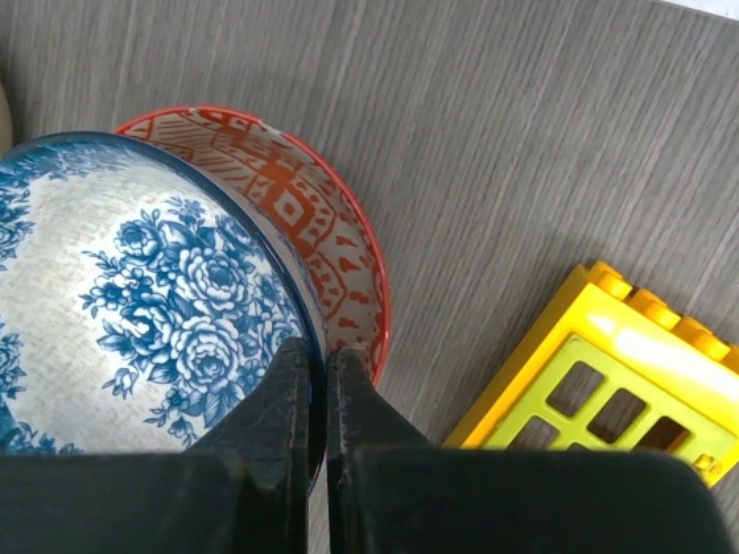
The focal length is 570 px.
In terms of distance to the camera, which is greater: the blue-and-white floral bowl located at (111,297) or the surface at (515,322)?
the surface at (515,322)
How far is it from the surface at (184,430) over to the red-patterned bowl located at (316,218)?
8.1 cm
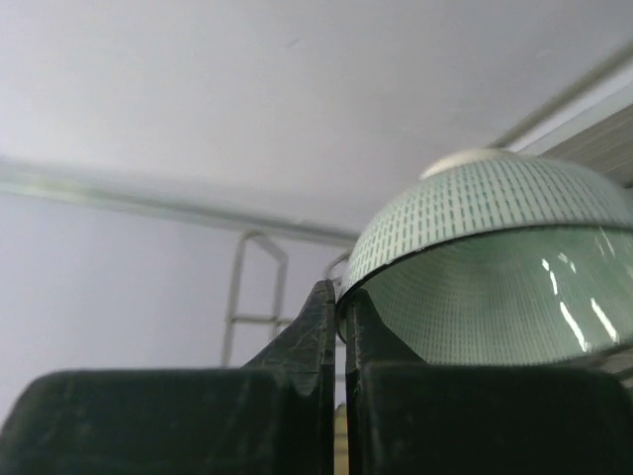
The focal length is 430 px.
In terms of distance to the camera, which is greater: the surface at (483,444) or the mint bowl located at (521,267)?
the mint bowl located at (521,267)
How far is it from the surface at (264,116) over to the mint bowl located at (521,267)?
32.6 cm
